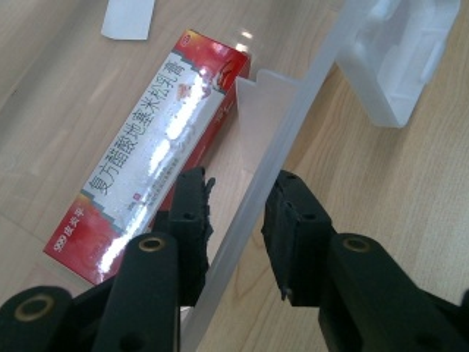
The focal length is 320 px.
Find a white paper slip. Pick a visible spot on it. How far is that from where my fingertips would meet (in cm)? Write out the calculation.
Where the fingertips would meet: pixel (232, 194), depth ≈ 11.2 cm
White paper slip: pixel (126, 22), depth ≈ 21.3 cm
Ahead = object depth - fingertip depth = 21.3 - 11.2 = 10.1 cm
Right of the fingertips ≈ -6.2 cm
Down from the fingertips ≈ -11.0 cm
Straight-line distance = √(ahead² + right² + down²) = √(10.1² + (-6.2)² + (-11.0)²) = 16.2 cm
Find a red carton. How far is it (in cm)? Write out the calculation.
Location: (176, 118)
Edges: (77, 273), (224, 45)
Apparent size = √((224 - 77)² + (273 - 45)²) = 271 px
Physical size ≈ 13.8 cm
Depth = focal length × physical size / apparent size = 320 × 13.8 / 271 = 16.3 cm
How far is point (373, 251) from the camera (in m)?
0.068
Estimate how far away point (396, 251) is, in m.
0.160
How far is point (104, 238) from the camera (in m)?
0.152
